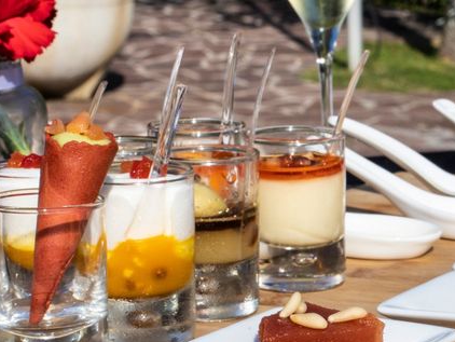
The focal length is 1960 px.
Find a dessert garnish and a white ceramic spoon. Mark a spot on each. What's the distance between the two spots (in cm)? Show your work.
Dessert garnish: at (64, 188), depth ≈ 64.0 cm
White ceramic spoon: at (437, 173), depth ≈ 95.1 cm
Gap across the image ≈ 13.9 cm
Depth gap = 95.1 - 64.0 = 31.1 cm
Total distance = √(gap across the image² + depth gap²) = √(13.9² + 31.1²) = 34.1 cm
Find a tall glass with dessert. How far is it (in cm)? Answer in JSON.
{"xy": [150, 256], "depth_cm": 68.0}
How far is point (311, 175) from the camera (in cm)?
77.0
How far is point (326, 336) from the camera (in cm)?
63.2
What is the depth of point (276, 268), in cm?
77.7
